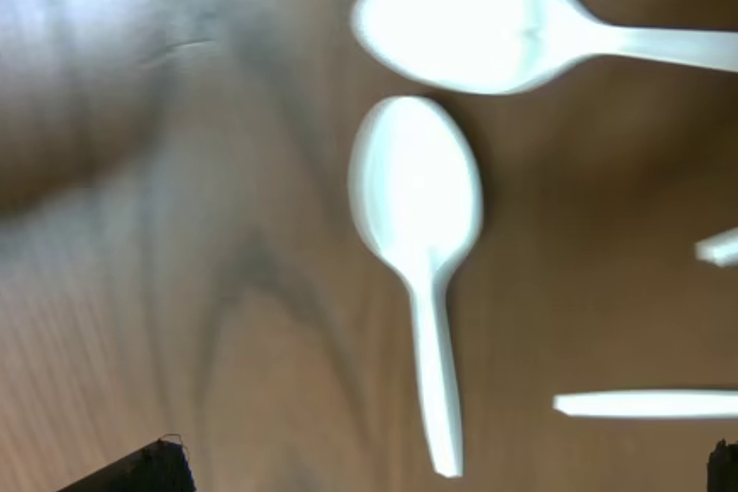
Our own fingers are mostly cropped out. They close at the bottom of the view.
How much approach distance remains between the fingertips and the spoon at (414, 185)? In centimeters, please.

10.8cm.

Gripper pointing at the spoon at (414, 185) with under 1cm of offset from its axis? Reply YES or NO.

NO.

